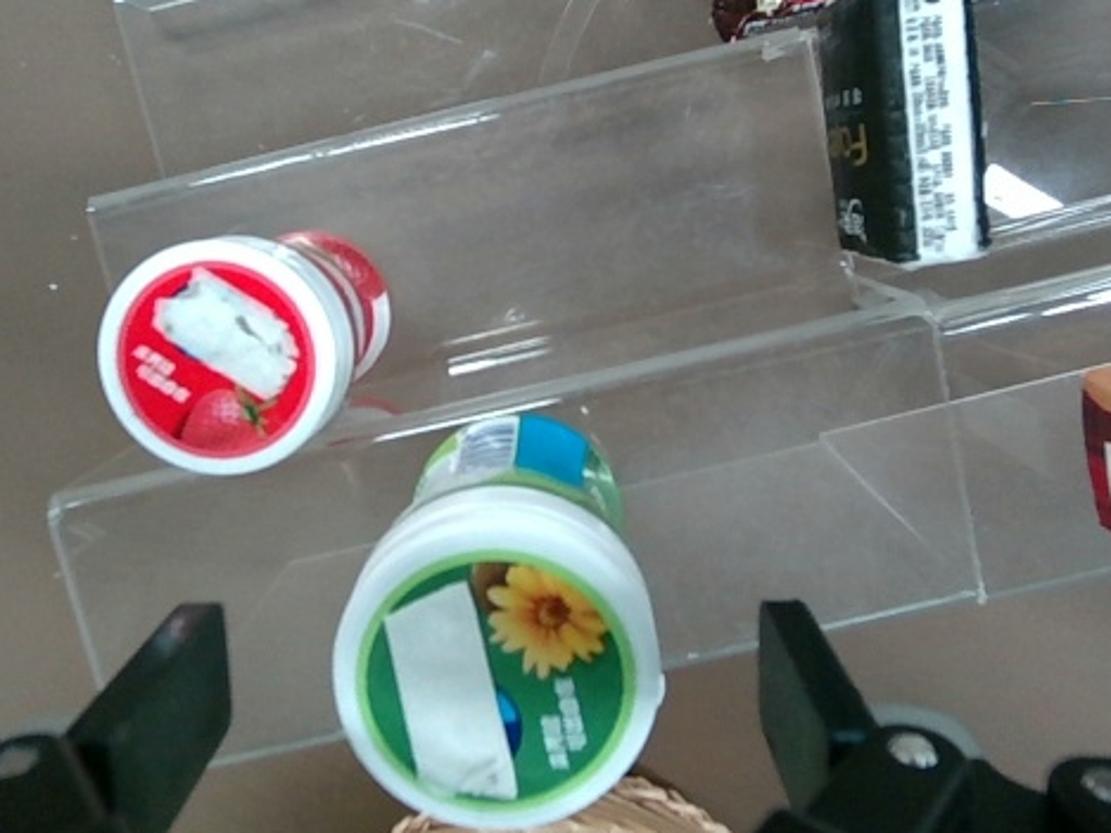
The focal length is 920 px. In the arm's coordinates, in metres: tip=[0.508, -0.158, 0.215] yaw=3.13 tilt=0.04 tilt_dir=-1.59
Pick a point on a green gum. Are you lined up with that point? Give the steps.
Green gum: at (499, 649)
Going straight down, the gripper lands at: (497, 612)
Offset right in the image ≈ 0.001 m
Offset up in the image ≈ -0.002 m
Image right, in the arm's axes = (cos(yaw), sin(yaw)) = (cos(3.13), sin(3.13)) = (-1.000, 0.012)
Image up, in the arm's axes = (-sin(yaw), cos(yaw)) = (-0.012, -1.000)
Move = offset right × image right + offset up × image up = 0.001 × (-1.000, 0.012) + (-0.002) × (-0.012, -1.000) = (-0.001, 0.002) m
Goal = tip + move = (0.508, -0.158) + (-0.001, 0.002) = (0.507, -0.156) m
Distance to move = √((-0.001)² + 0.002²) = 0.002 m
Lined up (within 0.02 m)? 0.002 < 0.02, so yes
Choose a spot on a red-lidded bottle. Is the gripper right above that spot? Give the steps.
Red-lidded bottle: at (238, 350)
Going straight down, the gripper lands at: (497, 612)
Offset right in the image ≈ -0.060 m
Offset up in the image ≈ 0.039 m
Image right, in the arm's axes = (cos(yaw), sin(yaw)) = (cos(3.13), sin(3.13)) = (-1.000, 0.012)
Image up, in the arm's axes = (-sin(yaw), cos(yaw)) = (-0.012, -1.000)
Move = offset right × image right + offset up × image up = -0.060 × (-1.000, 0.012) + 0.039 × (-0.012, -1.000) = (0.060, -0.040) m
Goal = tip + move = (0.508, -0.158) + (0.060, -0.040) = (0.568, -0.198) m
Distance to move = √(0.060² + (-0.040)²) = 0.072 m
Lined up (within 0.02 m)? 0.072 ≥ 0.02, so no
